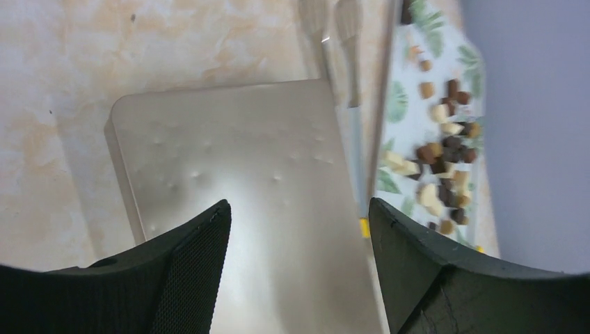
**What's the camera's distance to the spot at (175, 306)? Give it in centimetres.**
The spot at (175, 306) lies at roughly 8.3 centimetres from the camera.

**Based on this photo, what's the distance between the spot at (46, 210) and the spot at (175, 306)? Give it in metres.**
The spot at (46, 210) and the spot at (175, 306) are 0.206 metres apart.

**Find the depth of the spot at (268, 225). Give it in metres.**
Along the camera's viewing axis, the spot at (268, 225) is 0.254 metres out.

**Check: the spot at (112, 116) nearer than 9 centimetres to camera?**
No

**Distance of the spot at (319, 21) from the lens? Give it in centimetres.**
Along the camera's viewing axis, the spot at (319, 21) is 39.3 centimetres out.

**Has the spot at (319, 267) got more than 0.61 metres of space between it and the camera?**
No

